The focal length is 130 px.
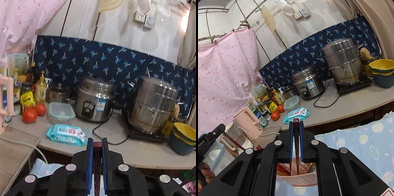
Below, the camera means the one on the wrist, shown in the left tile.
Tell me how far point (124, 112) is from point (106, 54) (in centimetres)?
46.8

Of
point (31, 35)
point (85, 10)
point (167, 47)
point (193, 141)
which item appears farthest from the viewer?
point (167, 47)

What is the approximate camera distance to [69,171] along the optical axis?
0.228ft

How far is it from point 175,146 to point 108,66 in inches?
28.95

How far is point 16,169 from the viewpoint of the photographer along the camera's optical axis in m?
0.320

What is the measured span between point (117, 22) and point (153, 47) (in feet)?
1.240

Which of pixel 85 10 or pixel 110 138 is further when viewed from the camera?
pixel 85 10

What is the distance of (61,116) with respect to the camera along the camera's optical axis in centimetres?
67.6

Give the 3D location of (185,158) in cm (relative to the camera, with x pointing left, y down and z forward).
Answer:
(-55.3, 36.6, 64.4)

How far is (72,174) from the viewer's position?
0.069 meters

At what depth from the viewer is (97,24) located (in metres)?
1.008

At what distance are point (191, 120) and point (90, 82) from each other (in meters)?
0.940

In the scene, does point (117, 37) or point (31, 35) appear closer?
point (31, 35)

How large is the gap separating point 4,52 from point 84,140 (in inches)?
29.23

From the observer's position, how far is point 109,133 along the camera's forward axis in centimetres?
75.2

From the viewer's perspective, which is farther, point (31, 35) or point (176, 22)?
point (176, 22)

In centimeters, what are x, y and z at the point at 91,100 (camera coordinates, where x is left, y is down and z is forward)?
(3.7, 1.5, 76.9)

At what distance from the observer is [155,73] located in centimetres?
99.6

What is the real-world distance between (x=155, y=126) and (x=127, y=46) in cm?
69.5

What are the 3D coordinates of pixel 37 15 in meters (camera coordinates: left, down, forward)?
(0.415, -0.582, 0.726)

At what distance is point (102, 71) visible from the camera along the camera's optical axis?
3.316 ft

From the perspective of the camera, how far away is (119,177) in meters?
0.070

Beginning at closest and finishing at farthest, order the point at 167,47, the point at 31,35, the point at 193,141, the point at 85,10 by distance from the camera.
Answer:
the point at 193,141 → the point at 31,35 → the point at 85,10 → the point at 167,47
